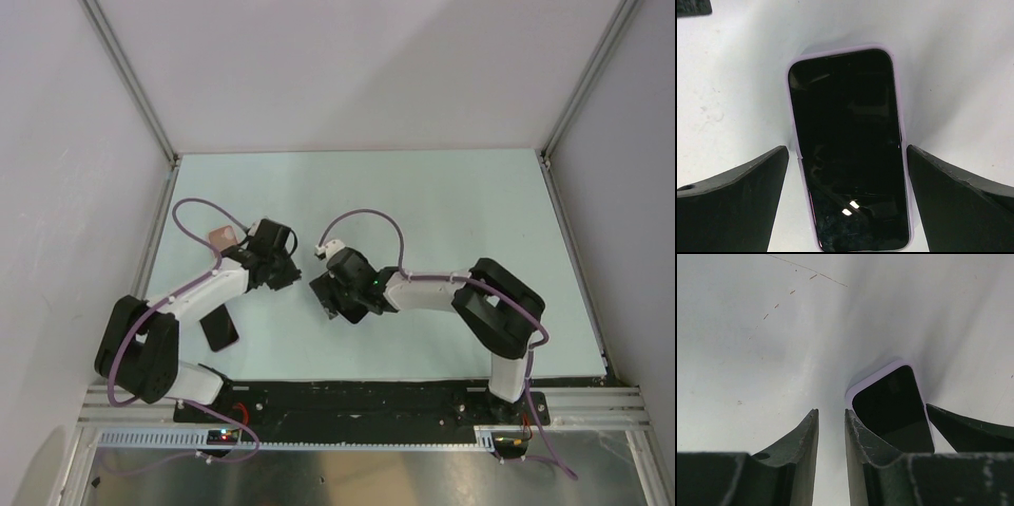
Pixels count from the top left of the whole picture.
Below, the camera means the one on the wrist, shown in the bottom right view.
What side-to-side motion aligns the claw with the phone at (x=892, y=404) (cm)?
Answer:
6.0 right
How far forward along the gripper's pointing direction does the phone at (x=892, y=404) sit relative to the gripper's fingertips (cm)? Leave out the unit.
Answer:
4.7
